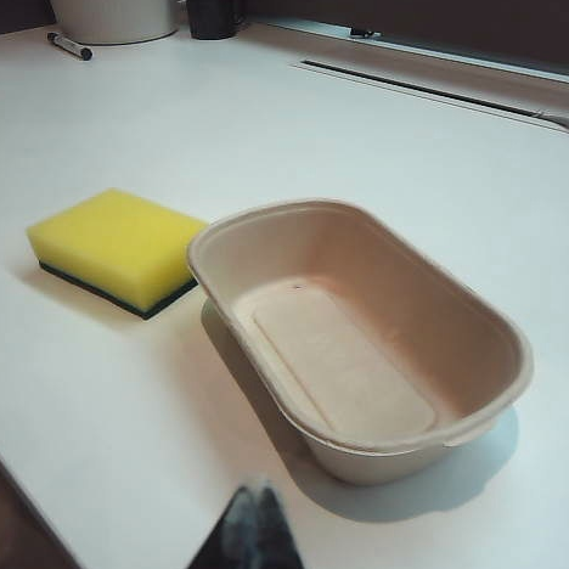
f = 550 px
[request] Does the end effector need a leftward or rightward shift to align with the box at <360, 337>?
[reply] right
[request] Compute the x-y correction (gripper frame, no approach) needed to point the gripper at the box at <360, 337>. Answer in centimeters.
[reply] right by 3.7cm, then down by 10.8cm
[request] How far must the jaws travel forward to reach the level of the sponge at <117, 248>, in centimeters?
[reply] 23.6cm
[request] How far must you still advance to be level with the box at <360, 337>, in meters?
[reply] 0.189m
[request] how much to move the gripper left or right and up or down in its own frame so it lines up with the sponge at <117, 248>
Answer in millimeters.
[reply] left by 110mm, then down by 78mm
